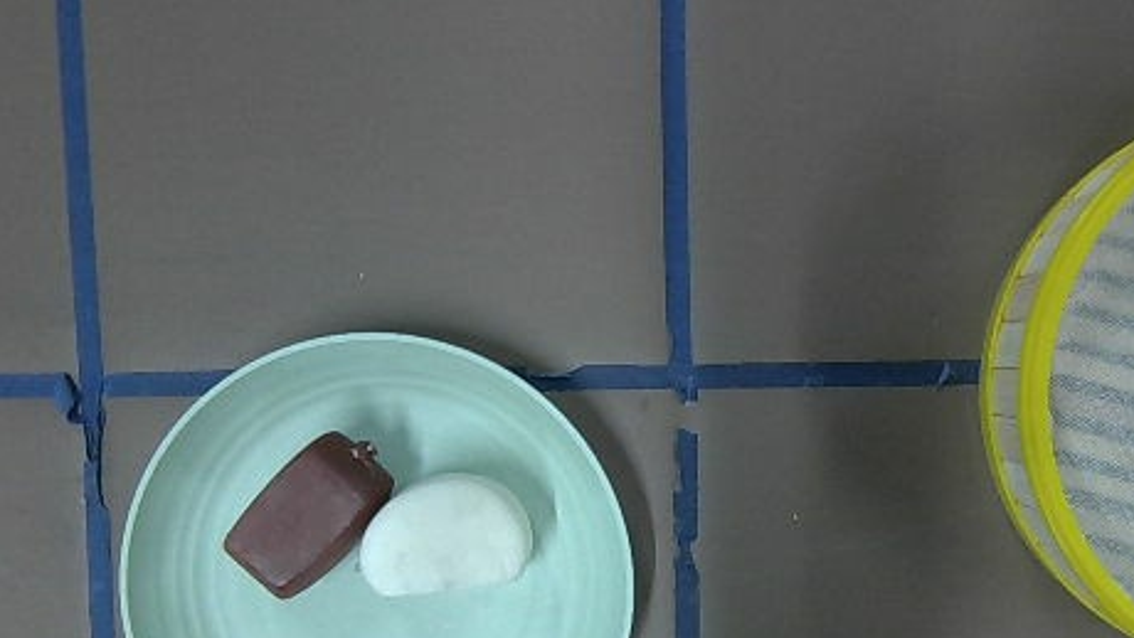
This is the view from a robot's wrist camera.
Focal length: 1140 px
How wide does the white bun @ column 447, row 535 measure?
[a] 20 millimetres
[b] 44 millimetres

b

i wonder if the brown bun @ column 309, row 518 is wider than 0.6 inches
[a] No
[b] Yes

b

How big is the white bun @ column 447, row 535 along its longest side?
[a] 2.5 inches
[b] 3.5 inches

a

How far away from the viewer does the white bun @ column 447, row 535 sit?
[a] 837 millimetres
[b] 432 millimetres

b

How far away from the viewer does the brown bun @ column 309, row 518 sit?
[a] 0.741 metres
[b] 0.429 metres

b

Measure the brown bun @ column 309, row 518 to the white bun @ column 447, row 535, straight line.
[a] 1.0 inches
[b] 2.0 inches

b

